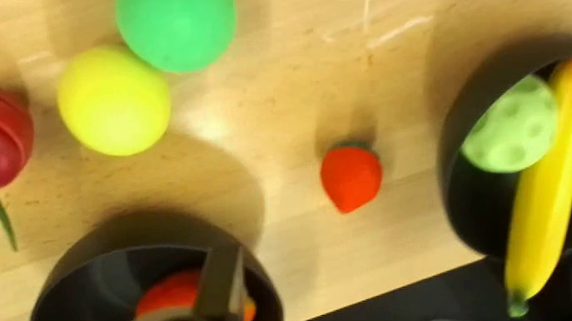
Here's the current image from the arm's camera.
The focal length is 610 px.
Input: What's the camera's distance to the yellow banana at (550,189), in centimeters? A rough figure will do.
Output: It's roughly 40 cm from the lens.
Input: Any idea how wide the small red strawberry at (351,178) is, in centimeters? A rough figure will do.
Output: About 4 cm, judging by the image.
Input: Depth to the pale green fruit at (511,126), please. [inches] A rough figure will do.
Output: It's 14 in away.
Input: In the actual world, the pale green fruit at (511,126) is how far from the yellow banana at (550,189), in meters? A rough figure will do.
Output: Just about 0.07 m.
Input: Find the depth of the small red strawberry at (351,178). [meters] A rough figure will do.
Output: The camera is 0.40 m from the small red strawberry at (351,178).
